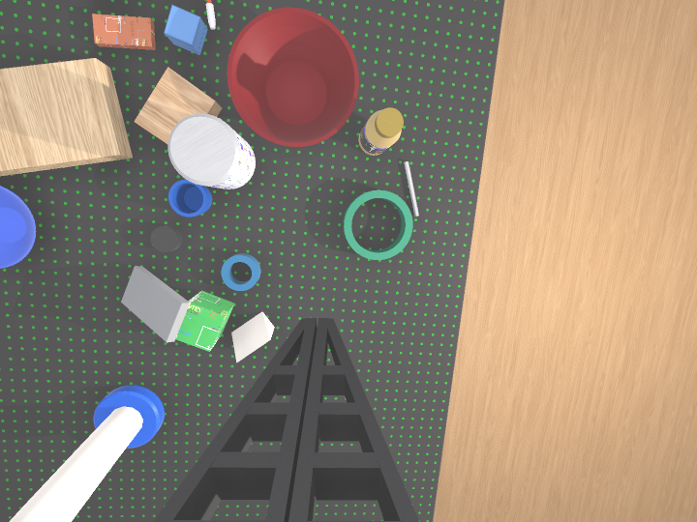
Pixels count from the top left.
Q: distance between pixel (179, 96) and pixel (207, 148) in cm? 11.7
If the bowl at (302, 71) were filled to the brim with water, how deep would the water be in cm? 5.4
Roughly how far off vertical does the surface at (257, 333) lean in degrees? 31
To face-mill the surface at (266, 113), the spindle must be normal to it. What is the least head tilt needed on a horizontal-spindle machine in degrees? 33
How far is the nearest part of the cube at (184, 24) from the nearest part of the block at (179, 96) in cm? 3.5
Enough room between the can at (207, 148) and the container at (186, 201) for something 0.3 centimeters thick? yep
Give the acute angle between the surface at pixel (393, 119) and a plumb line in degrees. 90
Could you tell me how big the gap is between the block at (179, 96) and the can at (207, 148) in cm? 0.6
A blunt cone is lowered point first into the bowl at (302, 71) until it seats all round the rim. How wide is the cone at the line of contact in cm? 14.4
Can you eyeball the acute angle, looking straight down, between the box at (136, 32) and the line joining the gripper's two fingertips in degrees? 2
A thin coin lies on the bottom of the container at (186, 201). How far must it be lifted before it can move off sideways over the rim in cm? 3.3
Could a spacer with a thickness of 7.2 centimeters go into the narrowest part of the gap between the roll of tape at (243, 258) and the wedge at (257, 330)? nope
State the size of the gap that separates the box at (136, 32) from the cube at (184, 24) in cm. 2.3
